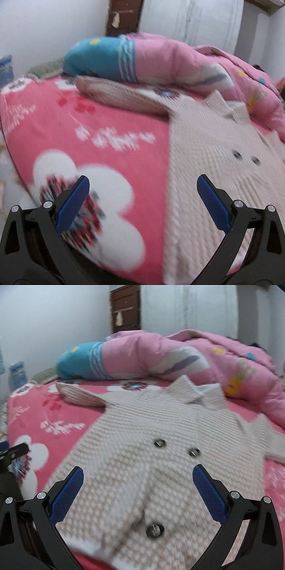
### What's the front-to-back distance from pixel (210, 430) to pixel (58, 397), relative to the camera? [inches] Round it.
8

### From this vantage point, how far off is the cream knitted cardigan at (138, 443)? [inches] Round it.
11

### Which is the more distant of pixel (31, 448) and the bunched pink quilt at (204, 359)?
bunched pink quilt at (204, 359)

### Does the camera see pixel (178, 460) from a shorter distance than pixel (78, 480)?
No

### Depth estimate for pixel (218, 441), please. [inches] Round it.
12

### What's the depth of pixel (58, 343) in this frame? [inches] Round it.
63

